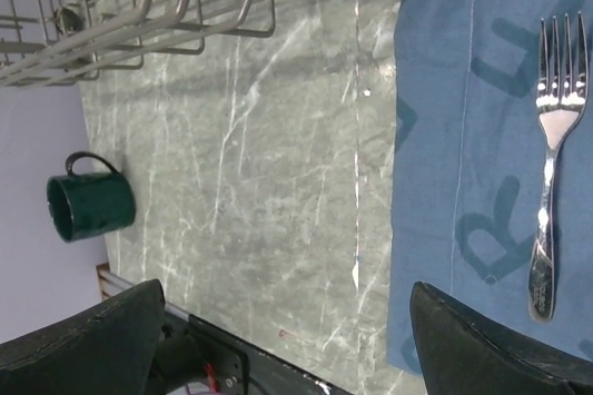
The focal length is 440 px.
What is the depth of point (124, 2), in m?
0.50
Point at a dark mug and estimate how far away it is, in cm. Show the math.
Pixel: (92, 204)
Opposite edges: (49, 204), (127, 182)
Apparent span = √((127 - 49)² + (204 - 182)²) = 81 px
Real span ≈ 10.6 cm
Distance from the camera = focal length × real span / apparent span = 440 × 10.6 / 81 = 57.6 cm
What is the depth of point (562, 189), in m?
0.23
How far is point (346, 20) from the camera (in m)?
0.31
